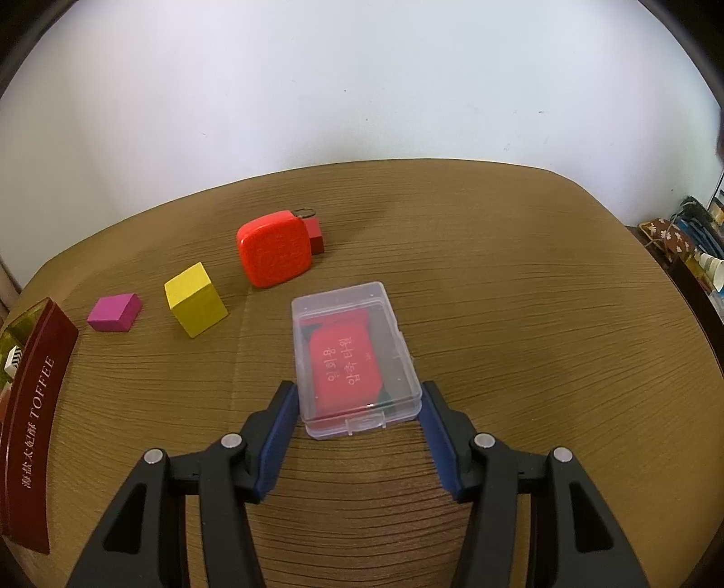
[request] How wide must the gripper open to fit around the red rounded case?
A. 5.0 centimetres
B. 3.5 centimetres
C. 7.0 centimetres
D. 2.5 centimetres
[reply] A.
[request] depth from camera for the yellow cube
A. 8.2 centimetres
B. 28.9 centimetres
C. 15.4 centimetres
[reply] C.
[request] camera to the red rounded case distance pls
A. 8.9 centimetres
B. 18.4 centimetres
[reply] B.
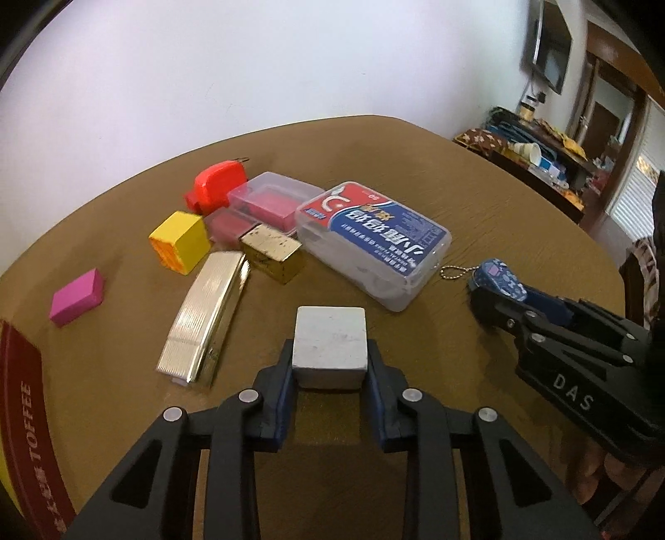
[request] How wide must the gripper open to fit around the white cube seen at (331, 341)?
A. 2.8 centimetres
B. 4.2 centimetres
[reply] A.
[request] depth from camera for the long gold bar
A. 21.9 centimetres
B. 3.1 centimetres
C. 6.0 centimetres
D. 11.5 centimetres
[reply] D.
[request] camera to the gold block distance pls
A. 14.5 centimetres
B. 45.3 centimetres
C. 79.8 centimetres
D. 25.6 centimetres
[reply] A.
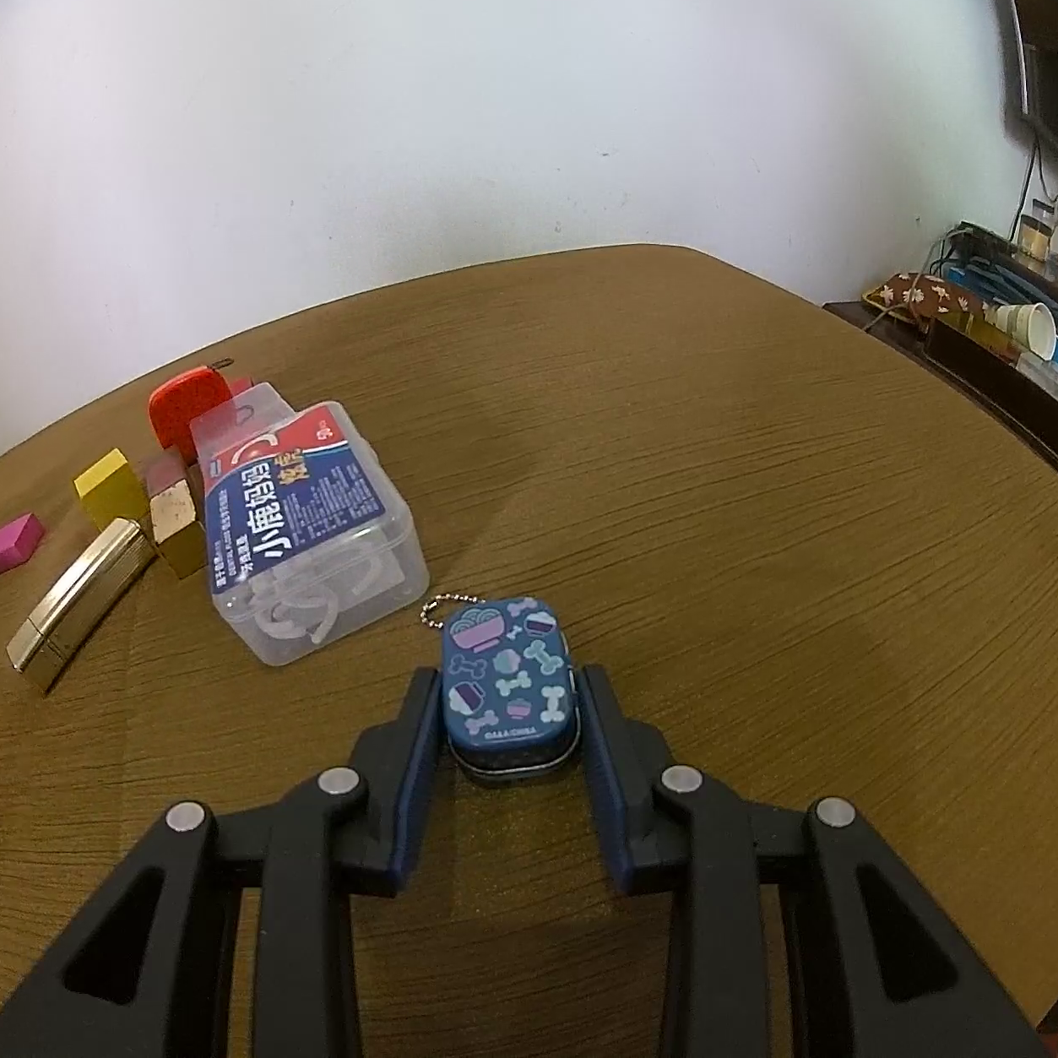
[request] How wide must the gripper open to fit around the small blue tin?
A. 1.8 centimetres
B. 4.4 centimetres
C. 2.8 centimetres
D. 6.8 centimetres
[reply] C.
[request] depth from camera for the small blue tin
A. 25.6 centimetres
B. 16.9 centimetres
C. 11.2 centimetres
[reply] C.
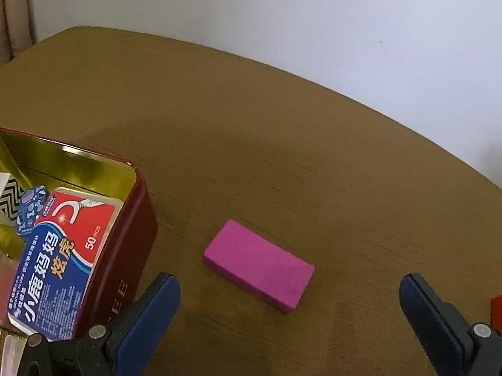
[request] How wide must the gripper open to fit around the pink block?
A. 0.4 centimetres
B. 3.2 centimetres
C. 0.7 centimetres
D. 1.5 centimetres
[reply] B.
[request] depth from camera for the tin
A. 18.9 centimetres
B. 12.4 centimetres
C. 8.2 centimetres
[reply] B.
